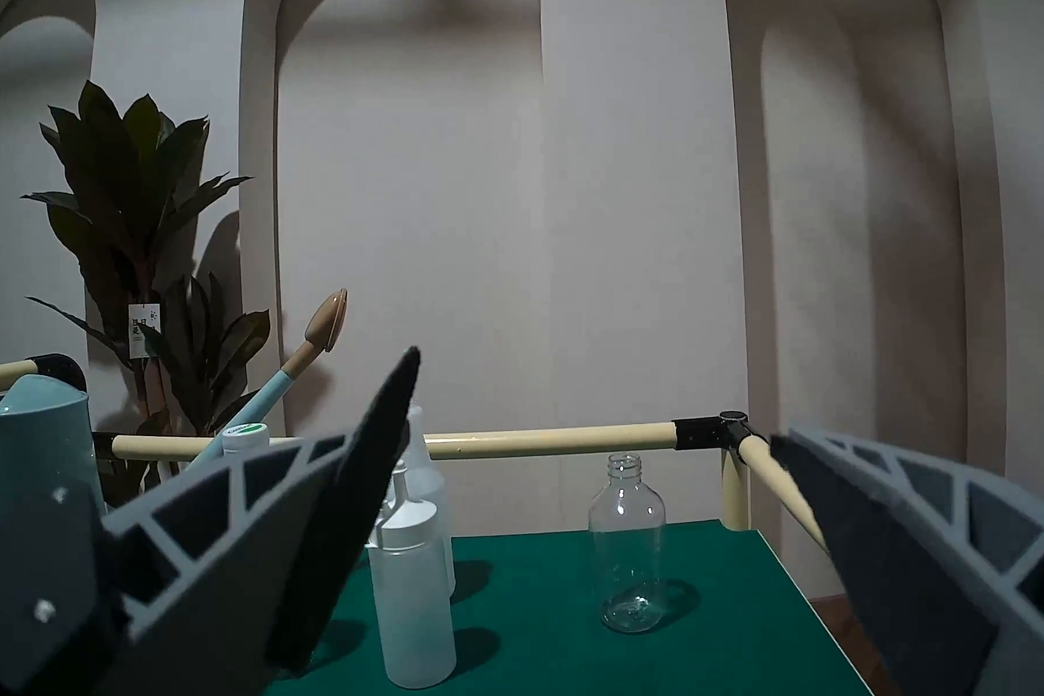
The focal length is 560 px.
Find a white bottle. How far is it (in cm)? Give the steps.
Location: (411, 597)
Endpoints: (372, 578), (445, 569)
Span in the image = sqrt((445 - 372)^2 + (578 - 569)^2) = 74 px
Physical span ≈ 4.9 cm
Distance from the camera = focal length * physical span / span in the image = 560 * 4.9 / 74 = 37.1 cm
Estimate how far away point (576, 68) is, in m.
1.437
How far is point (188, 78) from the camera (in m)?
1.356
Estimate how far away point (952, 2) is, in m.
1.625
